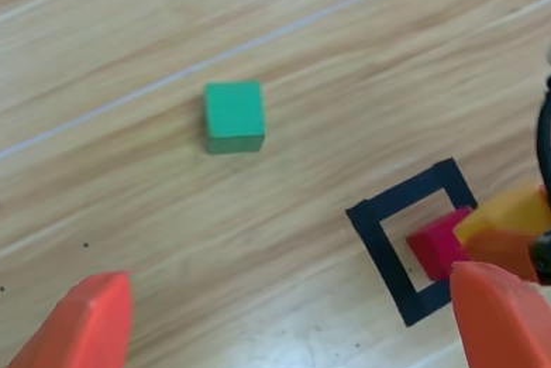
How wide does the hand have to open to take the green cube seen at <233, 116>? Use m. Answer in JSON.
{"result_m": 0.043}
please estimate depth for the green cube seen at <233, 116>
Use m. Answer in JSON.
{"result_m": 0.392}
